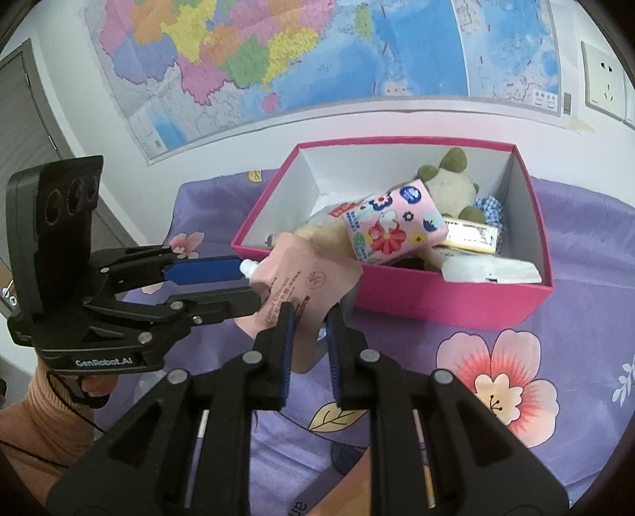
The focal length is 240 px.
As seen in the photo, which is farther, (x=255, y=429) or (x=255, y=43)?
(x=255, y=43)

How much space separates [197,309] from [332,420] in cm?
15.4

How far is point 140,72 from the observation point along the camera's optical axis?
335mm

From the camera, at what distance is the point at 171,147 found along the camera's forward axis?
0.498 meters

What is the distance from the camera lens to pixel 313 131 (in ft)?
1.091

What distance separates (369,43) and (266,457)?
442 millimetres

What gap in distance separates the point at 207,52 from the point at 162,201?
2.002 feet

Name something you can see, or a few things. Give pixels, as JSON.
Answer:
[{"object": "purple floral bedsheet", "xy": [556, 246]}]

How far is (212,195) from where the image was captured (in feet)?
1.629

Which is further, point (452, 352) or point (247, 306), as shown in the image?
point (452, 352)

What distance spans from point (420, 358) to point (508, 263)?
0.117 m

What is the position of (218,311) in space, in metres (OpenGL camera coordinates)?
(-0.048, -0.034, -0.123)

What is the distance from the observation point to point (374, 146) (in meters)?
0.270

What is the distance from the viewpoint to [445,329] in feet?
0.651

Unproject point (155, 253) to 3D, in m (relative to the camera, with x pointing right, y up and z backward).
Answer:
(-0.118, -0.003, -0.164)

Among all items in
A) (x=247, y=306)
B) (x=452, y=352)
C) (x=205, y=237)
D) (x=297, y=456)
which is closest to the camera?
(x=247, y=306)

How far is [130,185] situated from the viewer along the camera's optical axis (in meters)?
0.790

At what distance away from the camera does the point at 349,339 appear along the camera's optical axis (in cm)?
8.8
